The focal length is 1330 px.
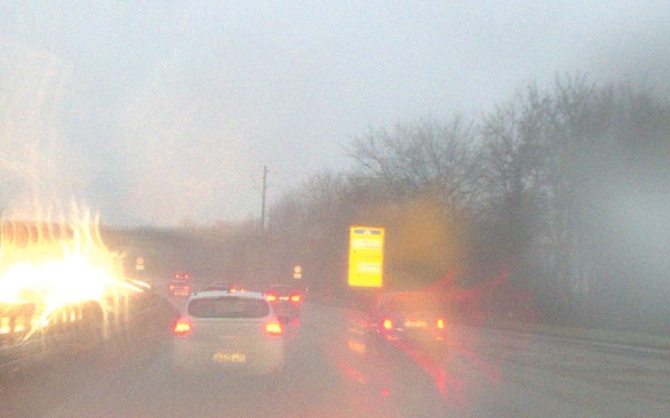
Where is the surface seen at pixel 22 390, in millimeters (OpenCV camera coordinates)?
(-4418, 2440, 18485)

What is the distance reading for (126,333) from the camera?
18259 millimetres

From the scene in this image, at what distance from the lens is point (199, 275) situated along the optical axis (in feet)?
60.6

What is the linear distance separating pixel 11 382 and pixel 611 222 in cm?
4716

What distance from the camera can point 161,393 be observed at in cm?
1837

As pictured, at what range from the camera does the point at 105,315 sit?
108ft

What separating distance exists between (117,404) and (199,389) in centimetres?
115

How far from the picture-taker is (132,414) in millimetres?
18244

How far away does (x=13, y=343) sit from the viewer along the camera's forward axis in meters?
19.3

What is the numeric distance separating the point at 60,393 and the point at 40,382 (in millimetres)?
2084

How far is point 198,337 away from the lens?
18.5 metres

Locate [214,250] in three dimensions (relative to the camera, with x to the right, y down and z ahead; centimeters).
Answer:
(-170, 56, 1869)

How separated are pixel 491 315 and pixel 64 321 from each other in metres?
9.39

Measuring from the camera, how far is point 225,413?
18431 millimetres

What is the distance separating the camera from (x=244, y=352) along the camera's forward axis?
60.6ft

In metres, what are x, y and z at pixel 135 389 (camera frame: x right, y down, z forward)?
(-2.76, 2.38, 18.10)

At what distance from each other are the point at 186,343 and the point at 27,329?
3900 millimetres
